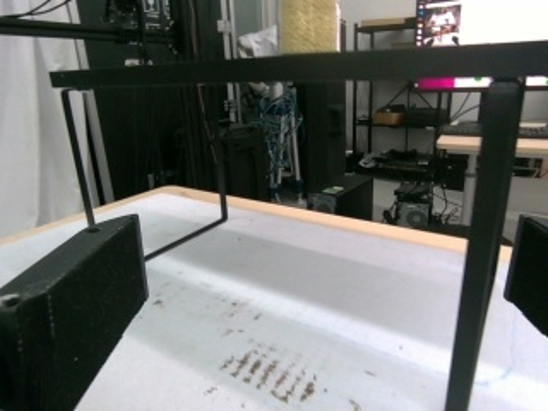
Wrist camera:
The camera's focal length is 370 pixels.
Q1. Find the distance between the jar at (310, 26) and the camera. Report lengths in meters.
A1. 0.26 meters

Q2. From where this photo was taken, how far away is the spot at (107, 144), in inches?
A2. 76 inches

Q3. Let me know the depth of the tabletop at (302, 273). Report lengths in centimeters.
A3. 41 centimeters

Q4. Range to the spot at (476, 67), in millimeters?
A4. 160 millimeters

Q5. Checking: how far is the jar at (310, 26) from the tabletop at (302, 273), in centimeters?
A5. 25 centimeters

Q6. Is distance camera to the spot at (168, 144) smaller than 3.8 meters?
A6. Yes

